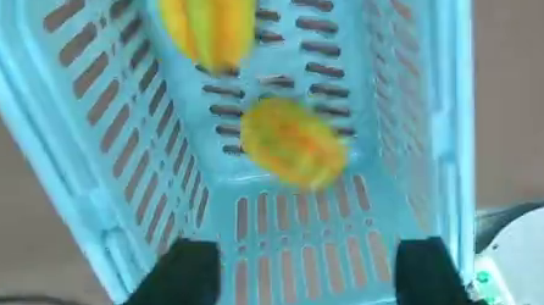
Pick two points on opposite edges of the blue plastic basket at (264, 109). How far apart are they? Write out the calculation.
Real span ≈ 23.8 cm
Endpoints: (24, 153), (474, 71)
Span in the image = √((474 - 24)² + (153 - 71)²) = 457 px
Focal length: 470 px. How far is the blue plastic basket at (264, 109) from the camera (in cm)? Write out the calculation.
Distance = focal length × real span / span in the image = 470 × 23.8 / 457 = 24.5 cm
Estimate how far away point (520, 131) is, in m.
0.512
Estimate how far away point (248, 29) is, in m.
0.359
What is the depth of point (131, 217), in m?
0.297
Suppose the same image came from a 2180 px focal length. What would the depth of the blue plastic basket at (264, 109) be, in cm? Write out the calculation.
Distance = focal length × real span / span in the image = 2180 × 23.8 / 457 = 113.5 cm
